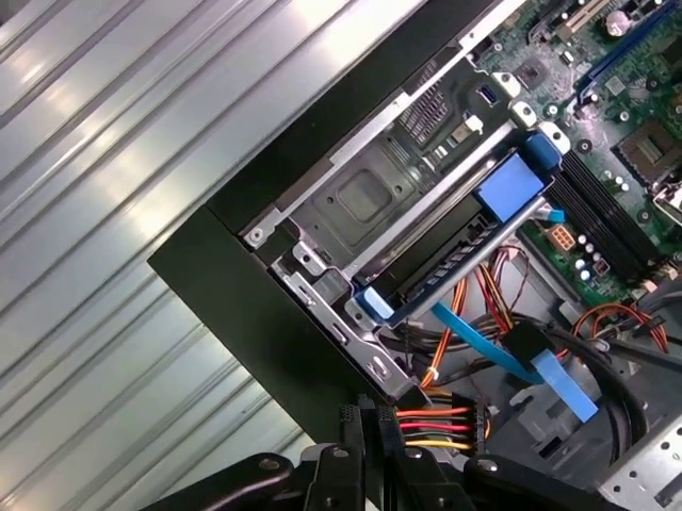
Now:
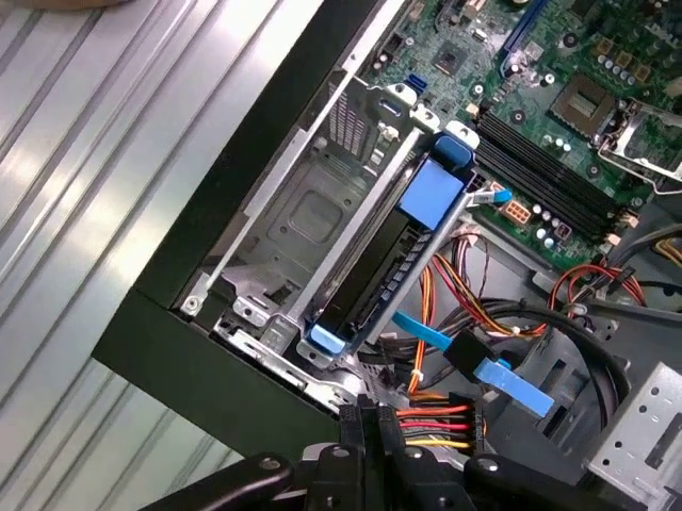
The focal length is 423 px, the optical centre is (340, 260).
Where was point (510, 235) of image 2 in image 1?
[548, 260]
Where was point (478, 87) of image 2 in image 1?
[553, 108]
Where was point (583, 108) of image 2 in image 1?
[649, 153]
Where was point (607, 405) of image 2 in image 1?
[621, 437]
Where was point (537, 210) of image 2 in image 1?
[582, 240]
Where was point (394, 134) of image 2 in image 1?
[478, 126]
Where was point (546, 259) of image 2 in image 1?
[576, 291]
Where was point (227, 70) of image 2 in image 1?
[312, 33]
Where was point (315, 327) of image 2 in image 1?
[369, 289]
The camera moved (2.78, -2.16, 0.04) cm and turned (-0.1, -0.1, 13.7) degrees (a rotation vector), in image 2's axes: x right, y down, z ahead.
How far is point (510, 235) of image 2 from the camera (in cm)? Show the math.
In image 1: (548, 260)
Lens distortion: small
Without the rotation = (548, 260) rotated by (0.1, 0.1, -13.7) degrees = (543, 210)
Disparity in x = 543 - 510 = 33 px
Pixels from centre = 543 - 340 = 203 px
Depth = (focal length × move right - pixels from centre × move ahead) / disparity = (423 × 2.78 - 203 × 0.04) / 33 = (1175.94 - 8.12) / 33 = 1167.82 / 33 = 35.4 cm
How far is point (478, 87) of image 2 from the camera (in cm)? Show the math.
In image 1: (553, 108)
Lens distortion: small
Without the rotation = (553, 108) rotated by (0.1, 0.1, -13.7) degrees = (512, 61)
Disparity in x = 512 - 478 = 34 px
Pixels from centre = 512 - 340 = 172 px
Depth = (focal length × move right - pixels from centre × move ahead) / disparity = (423 × 2.78 - 172 × 0.04) / 34 = (1175.94 - 6.88) / 34 = 1169.06 / 34 = 34.4 cm
